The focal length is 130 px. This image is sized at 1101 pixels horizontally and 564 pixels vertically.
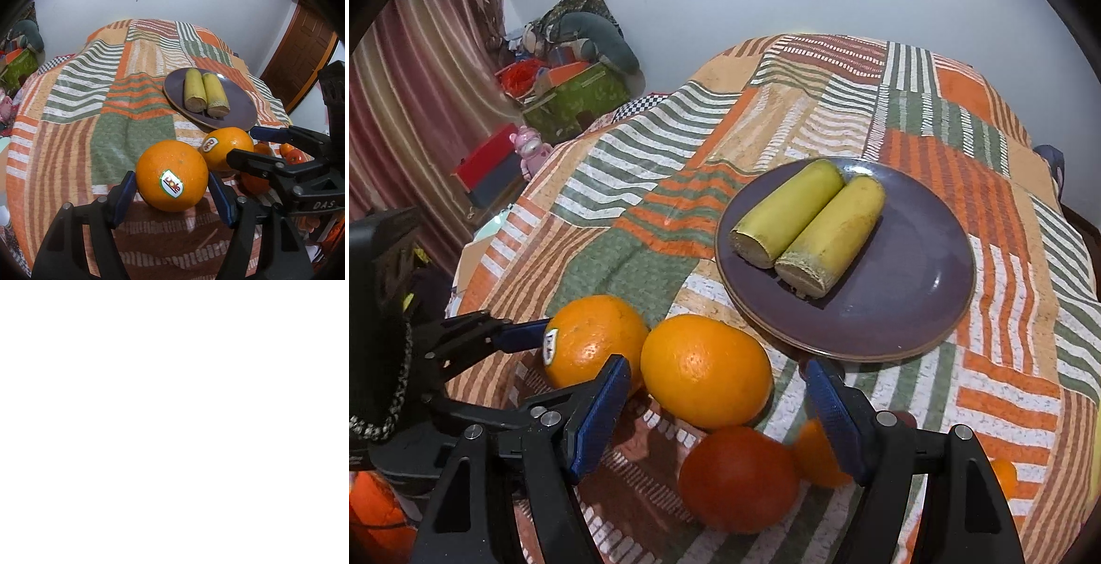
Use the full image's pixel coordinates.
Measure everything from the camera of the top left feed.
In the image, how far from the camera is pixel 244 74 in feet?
1.221

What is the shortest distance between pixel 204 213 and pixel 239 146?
76 millimetres

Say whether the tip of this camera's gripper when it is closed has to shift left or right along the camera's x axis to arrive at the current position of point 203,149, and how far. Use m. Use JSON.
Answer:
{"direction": "right", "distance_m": 0.033}

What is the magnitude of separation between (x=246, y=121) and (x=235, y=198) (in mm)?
179

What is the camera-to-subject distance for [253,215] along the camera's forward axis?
0.056 m

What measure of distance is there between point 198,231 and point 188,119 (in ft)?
0.471

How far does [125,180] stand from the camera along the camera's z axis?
0.095 meters

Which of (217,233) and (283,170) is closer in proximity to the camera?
(283,170)

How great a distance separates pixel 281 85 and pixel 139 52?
211.8 cm

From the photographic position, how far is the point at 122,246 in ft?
0.280

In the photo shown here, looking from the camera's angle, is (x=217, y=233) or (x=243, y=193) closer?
(x=217, y=233)

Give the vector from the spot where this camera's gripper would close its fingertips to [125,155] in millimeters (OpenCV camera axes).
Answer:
(-51, -17, 7)

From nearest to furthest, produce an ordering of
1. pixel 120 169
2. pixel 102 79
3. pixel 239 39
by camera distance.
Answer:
1. pixel 120 169
2. pixel 102 79
3. pixel 239 39

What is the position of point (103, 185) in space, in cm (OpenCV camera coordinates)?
(-7.1, 4.7, 11.7)

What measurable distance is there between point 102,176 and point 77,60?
255 mm

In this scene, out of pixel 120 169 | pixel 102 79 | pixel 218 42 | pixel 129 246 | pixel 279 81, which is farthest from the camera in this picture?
pixel 279 81

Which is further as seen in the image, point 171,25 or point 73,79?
point 171,25

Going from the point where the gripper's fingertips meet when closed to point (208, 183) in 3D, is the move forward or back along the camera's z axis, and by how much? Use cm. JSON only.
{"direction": "back", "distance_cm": 2.2}

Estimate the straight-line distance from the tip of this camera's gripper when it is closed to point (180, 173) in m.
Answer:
0.037

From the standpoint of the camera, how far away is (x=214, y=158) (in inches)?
5.03

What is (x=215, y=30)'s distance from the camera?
1045 mm

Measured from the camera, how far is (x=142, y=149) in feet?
0.498

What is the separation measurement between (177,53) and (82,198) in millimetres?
413

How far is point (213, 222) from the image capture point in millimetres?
110

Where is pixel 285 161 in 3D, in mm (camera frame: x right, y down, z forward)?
(83, 16, 71)

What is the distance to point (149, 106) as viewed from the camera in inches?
7.67

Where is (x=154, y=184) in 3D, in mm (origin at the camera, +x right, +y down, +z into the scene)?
(-14, 34, 94)
